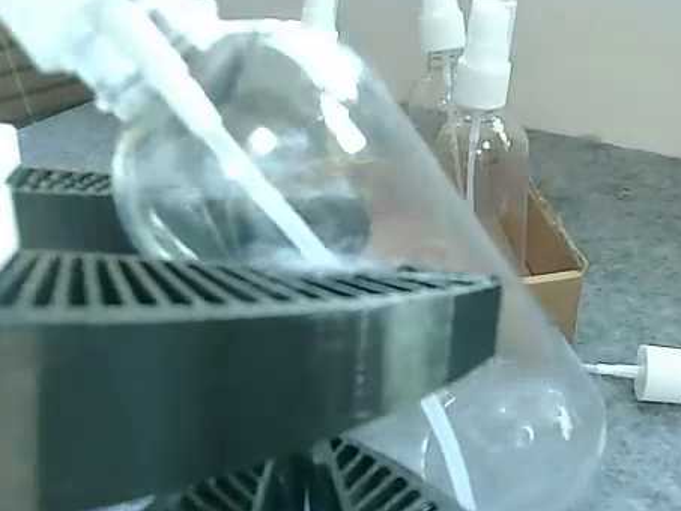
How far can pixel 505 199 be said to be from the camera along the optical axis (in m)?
0.30

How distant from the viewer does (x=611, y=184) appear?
1.392 ft

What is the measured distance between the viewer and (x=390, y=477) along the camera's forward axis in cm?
10.5

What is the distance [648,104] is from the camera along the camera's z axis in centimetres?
44.2

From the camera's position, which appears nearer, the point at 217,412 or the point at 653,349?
the point at 217,412

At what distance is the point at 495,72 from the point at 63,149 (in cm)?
43.2

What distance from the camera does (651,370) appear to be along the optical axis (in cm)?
25.5

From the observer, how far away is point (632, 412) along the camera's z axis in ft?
0.86

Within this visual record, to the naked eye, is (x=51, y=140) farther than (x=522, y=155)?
Yes

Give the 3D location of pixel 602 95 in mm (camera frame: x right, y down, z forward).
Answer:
(177, -108, 461)

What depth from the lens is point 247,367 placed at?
0.205 ft

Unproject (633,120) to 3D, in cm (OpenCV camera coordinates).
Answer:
(19.6, -9.0, 45.4)

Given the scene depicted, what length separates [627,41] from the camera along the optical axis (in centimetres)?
43.4

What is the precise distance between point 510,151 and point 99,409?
0.26m

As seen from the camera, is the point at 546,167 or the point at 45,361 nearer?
the point at 45,361

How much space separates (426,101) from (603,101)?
183 millimetres
